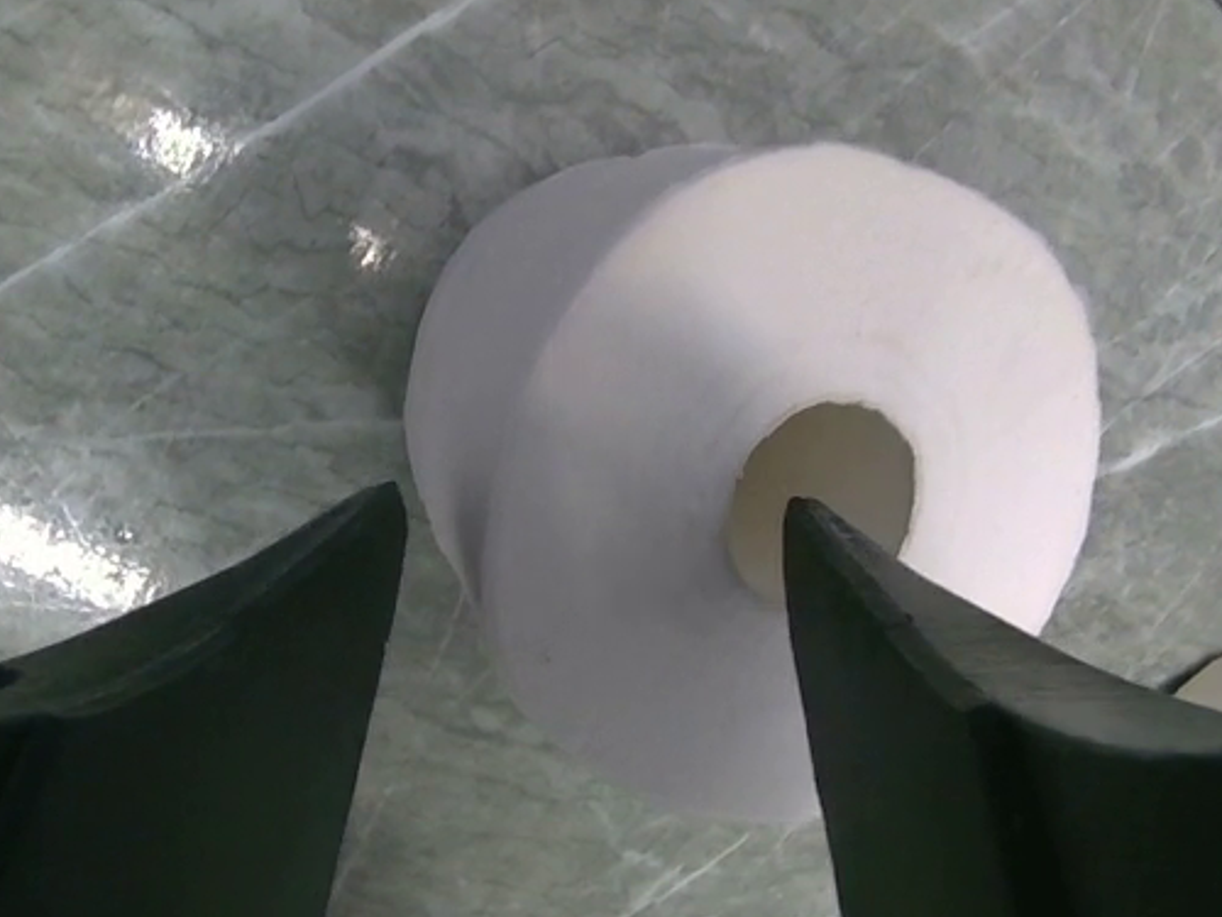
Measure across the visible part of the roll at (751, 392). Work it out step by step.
Actual size ≈ 10.6 cm
Edge pixels: (748, 151), (759, 821)
Size in the image = √((759 − 748)² + (821 − 151)²) = 670 px
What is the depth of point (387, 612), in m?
0.144
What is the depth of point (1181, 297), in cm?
30.0
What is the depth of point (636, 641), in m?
0.143
